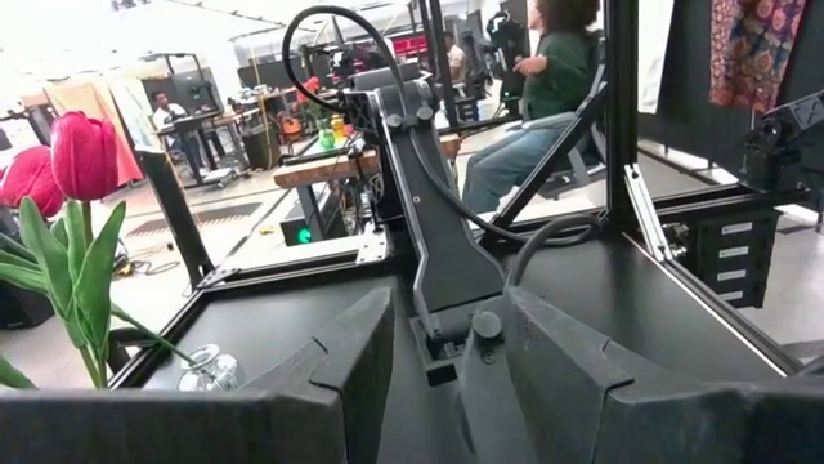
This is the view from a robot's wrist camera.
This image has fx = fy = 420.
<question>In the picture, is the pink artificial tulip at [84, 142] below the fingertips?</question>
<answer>No.</answer>
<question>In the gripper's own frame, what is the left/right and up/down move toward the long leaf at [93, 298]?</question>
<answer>It's 7.9in left and 2.4in down.</answer>
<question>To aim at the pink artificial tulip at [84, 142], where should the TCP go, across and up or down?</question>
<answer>It needs 7.1in left and 1.1in up.</answer>
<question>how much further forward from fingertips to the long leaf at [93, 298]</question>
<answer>Close to 4.6in.</answer>
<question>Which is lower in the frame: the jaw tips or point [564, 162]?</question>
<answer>The jaw tips are lower in the frame.</answer>
